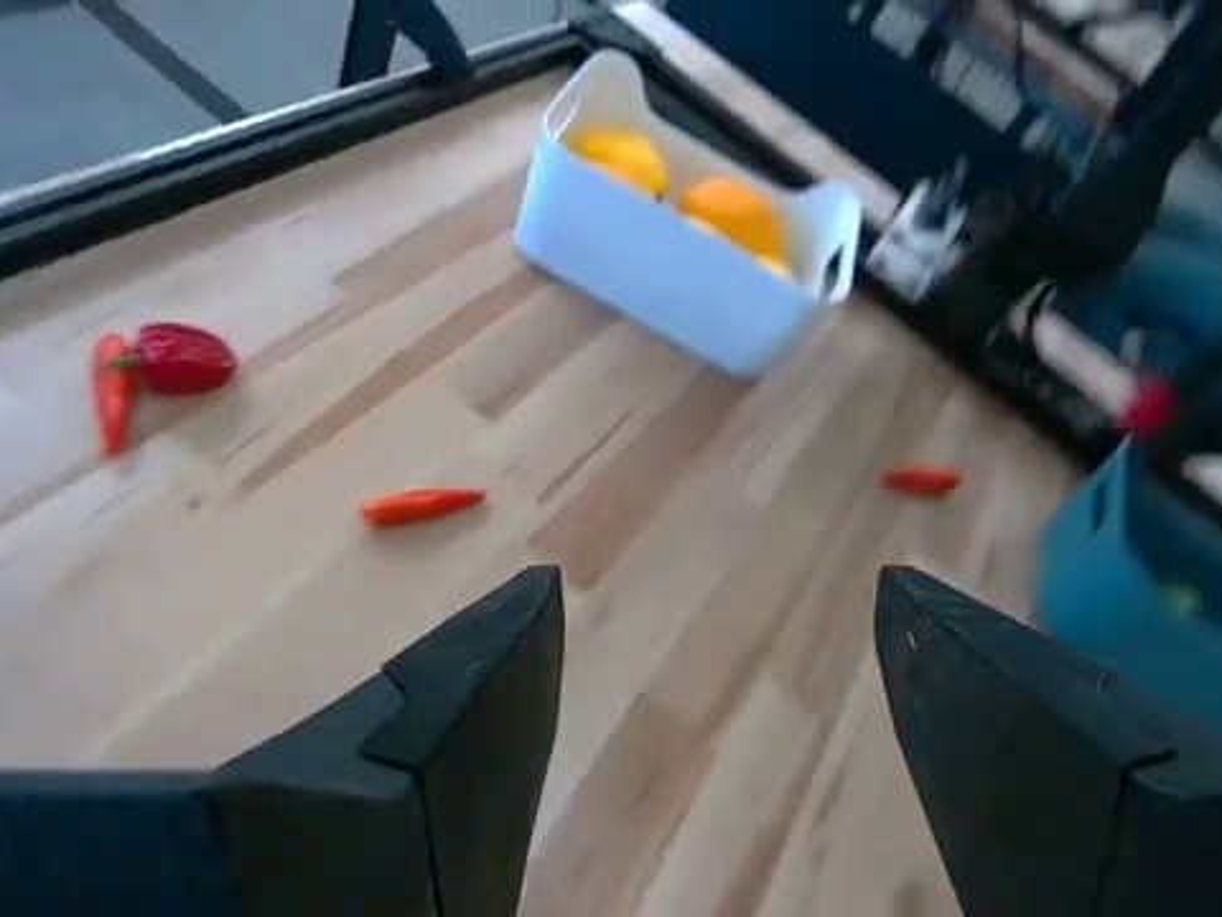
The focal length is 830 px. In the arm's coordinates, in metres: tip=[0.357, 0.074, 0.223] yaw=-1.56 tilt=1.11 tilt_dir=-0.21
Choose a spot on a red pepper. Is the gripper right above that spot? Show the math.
Red pepper: pixel (182, 357)
Where the gripper would land: below the image
Error right in the image ≈ -0.135 m
Error up in the image ≈ 0.196 m
Image right, in the arm's axes = (cos(yaw), sin(yaw)) = (cos(-1.56), sin(-1.56)) = (0.011, -1.000)
Image up, in the arm's axes = (-sin(yaw), cos(yaw)) = (1.000, 0.011)
Move = error right × image right + error up × image up = -0.135 × (0.011, -1.000) + 0.196 × (1.000, 0.011) = (0.195, 0.137) m
Target = tip + move = (0.357, 0.074) + (0.195, 0.137) = (0.552, 0.211) m
Distance to move = √(0.195² + 0.137²) = 0.238 m
Lined up (within 0.02 m)? 0.238 ≥ 0.02, so no
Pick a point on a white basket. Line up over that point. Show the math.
White basket: pixel (612, 240)
Where the gripper would land: below the image
Error right in the image ≈ 0.039 m
Error up in the image ≈ 0.342 m
Image right, in the arm's axes = (cos(yaw), sin(yaw)) = (cos(-1.56), sin(-1.56)) = (0.011, -1.000)
Image up, in the arm's axes = (-sin(yaw), cos(yaw)) = (1.000, 0.011)
Move = error right × image right + error up × image up = 0.039 × (0.011, -1.000) + 0.342 × (1.000, 0.011) = (0.342, -0.035) m
Target = tip + move = (0.357, 0.074) + (0.342, -0.035) = (0.699, 0.039) m
Distance to move = √(0.342² + (-0.035)²) = 0.344 m
Lined up to begin with (within 0.02 m)? 0.344 ≥ 0.02, so no
